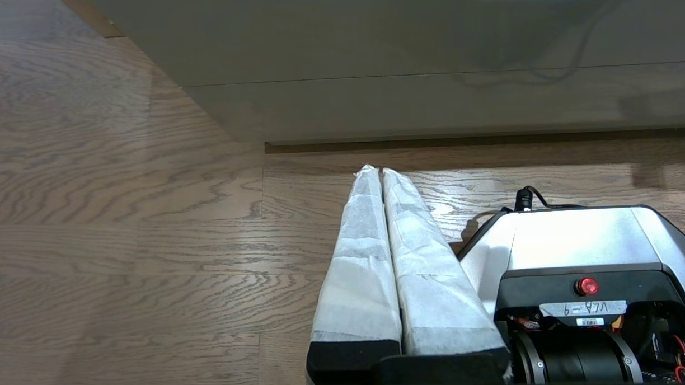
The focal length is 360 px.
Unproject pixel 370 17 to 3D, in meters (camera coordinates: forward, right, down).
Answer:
(0.456, 0.035, -0.219)

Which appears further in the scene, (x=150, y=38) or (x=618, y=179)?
(x=618, y=179)

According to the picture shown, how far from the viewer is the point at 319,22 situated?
1.519 ft

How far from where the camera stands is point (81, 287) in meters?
0.840

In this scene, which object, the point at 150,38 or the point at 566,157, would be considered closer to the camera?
the point at 150,38

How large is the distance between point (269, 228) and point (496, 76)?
0.568 meters

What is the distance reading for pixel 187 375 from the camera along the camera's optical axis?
2.586 feet

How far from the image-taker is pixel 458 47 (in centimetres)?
51.2

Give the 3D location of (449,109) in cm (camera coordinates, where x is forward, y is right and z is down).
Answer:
(68.6, 20.3, -15.7)

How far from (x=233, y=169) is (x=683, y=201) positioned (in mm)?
1054

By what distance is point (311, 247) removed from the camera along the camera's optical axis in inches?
33.05

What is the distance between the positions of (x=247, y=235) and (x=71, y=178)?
1.539 ft

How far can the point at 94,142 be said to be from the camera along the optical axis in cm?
91.7

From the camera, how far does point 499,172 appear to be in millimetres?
857

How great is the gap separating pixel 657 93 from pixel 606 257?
0.330 metres

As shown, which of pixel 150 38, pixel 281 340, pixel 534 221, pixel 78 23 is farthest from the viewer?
pixel 78 23

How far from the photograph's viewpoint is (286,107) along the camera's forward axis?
2.199ft

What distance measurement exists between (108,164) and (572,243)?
1018 millimetres

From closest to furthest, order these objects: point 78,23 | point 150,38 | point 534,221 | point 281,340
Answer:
point 150,38 → point 534,221 → point 281,340 → point 78,23

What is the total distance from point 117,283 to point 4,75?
0.653 m

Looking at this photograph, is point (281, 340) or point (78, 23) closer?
point (281, 340)

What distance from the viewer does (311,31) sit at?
0.477m

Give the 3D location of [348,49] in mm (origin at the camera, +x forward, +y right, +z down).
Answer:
(511, 9, -200)
